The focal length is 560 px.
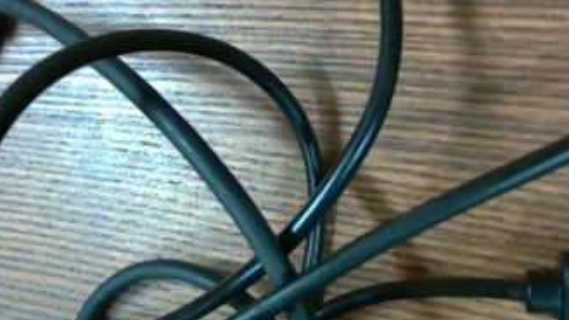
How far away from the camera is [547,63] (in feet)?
0.326

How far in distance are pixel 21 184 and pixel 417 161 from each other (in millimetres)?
93

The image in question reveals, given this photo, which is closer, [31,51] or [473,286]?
[473,286]

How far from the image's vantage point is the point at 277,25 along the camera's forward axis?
115 mm

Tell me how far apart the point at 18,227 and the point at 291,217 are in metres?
0.069

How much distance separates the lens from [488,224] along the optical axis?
10.1cm

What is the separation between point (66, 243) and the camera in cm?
12.9

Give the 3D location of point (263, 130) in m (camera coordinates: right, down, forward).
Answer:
(-0.004, -0.006, 0.115)

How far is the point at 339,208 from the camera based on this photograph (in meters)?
0.110

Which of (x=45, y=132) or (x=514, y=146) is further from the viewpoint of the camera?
(x=45, y=132)

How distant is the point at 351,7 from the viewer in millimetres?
110

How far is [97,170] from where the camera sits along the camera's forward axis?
5.00 inches

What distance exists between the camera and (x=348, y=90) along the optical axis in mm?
110

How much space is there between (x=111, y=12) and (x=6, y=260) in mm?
65

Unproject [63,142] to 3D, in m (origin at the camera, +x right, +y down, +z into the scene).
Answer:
(-0.052, -0.004, 0.130)

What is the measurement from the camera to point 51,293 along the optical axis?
130 millimetres

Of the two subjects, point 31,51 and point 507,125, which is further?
point 31,51

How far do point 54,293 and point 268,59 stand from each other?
7.4 cm

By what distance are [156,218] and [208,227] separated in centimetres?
1.3

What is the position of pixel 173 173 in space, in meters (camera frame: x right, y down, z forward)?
(-0.024, 0.003, 0.121)
